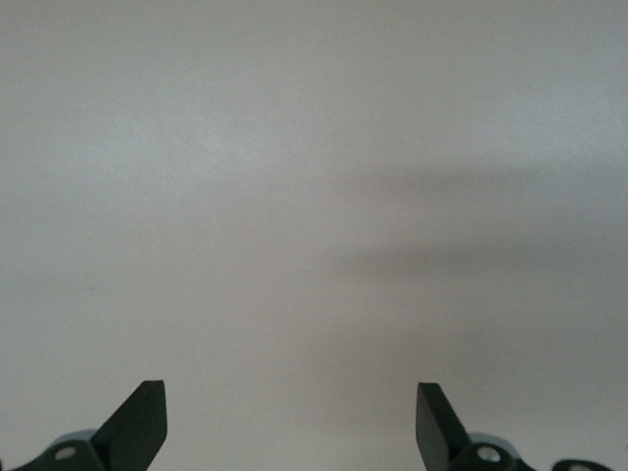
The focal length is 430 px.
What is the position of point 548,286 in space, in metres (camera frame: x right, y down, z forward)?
(0.291, 0.064, 0.523)

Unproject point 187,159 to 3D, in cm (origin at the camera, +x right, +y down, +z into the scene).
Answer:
(-15.3, -9.3, 52.1)

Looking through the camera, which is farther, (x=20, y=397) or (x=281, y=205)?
(x=20, y=397)

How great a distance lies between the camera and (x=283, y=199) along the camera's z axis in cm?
52.3

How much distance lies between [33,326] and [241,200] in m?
0.333

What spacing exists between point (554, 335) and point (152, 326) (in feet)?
1.707

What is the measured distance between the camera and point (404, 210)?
516 millimetres

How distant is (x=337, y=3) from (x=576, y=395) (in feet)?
1.866

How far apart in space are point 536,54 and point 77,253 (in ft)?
1.974

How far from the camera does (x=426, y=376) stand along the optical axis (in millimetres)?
584

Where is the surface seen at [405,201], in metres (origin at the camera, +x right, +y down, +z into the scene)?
(0.110, -0.040, 0.514)

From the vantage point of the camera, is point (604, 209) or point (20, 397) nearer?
point (604, 209)

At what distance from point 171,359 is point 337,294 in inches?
9.46

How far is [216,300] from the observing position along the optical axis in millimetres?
551

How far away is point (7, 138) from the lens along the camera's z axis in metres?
0.530

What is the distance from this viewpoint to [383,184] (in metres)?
0.512

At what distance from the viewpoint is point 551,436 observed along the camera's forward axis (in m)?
0.553

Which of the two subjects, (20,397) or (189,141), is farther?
(20,397)

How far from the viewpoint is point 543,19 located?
1.552 feet

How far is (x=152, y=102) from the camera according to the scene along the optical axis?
1.681 feet

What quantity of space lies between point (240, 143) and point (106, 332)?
30.9cm
